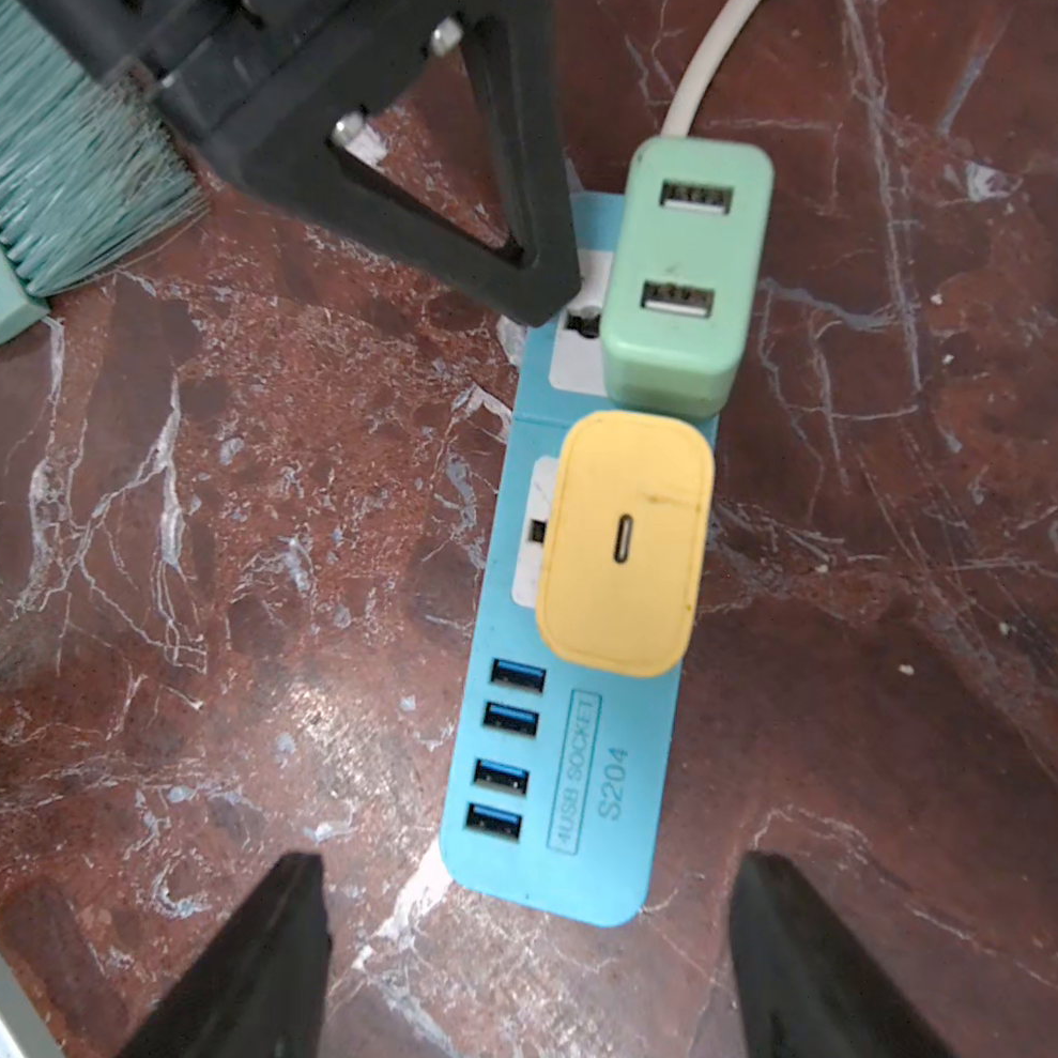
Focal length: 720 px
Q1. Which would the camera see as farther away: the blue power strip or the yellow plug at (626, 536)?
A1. the blue power strip

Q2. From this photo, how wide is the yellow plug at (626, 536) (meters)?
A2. 0.028 m

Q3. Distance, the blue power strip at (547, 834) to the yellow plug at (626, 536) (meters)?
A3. 0.077 m

